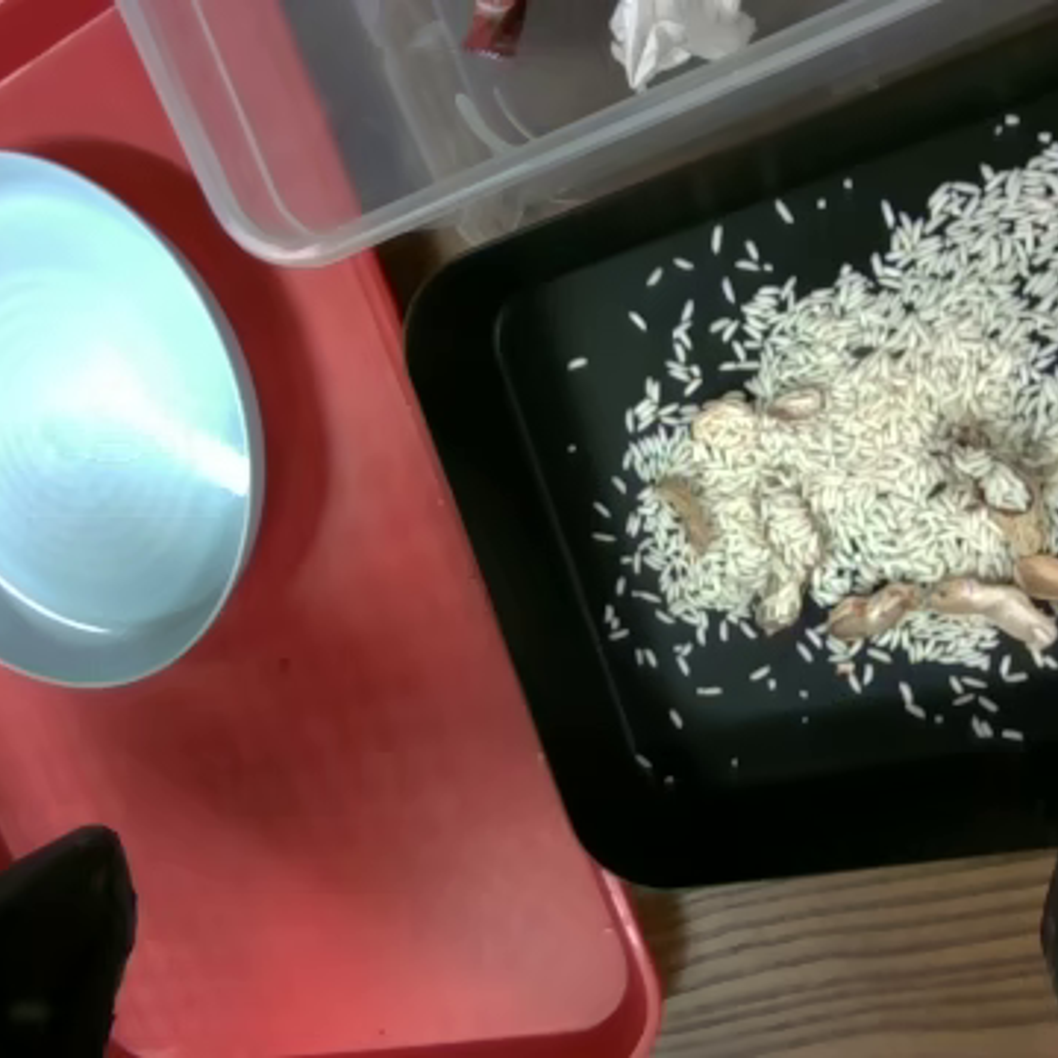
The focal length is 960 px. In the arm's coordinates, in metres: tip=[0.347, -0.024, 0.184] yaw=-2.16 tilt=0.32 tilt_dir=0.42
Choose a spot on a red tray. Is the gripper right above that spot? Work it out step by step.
Red tray: pixel (383, 912)
Spot straight below the gripper: (772, 487)
Offset right in the image ≈ -0.136 m
Offset up in the image ≈ -0.176 m
Image right, in the arm's axes = (cos(yaw), sin(yaw)) = (cos(-2.16), sin(-2.16)) = (-0.556, -0.831)
Image up, in the arm's axes = (-sin(yaw), cos(yaw)) = (0.831, -0.556)
Move = offset right × image right + offset up × image up = -0.136 × (-0.556, -0.831) + (-0.176) × (0.831, -0.556) = (-0.071, 0.211) m
New position = tip + move = (0.347, -0.024) + (-0.071, 0.211) = (0.276, 0.187) m
Length of the move = √((-0.071)² + 0.211²) = 0.223 m
Lined up (within 0.02 m)? 0.223 ≥ 0.02, so no
